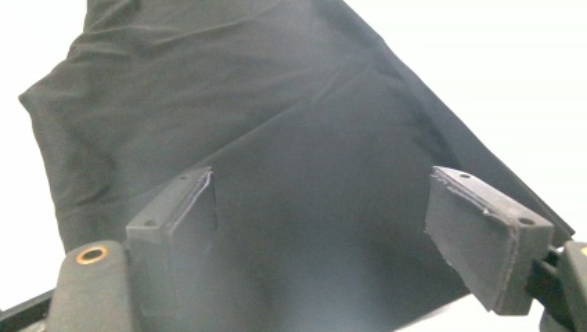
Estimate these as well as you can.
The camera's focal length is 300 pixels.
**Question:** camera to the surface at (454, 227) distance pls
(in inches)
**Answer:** 3.4 inches

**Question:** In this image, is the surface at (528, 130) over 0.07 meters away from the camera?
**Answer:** Yes

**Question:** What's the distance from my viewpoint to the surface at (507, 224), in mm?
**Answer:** 65 millimeters

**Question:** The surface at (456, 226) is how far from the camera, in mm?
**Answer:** 85 millimeters

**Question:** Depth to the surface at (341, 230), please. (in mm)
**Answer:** 190 millimeters

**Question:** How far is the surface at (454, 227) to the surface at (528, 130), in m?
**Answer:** 0.128 meters

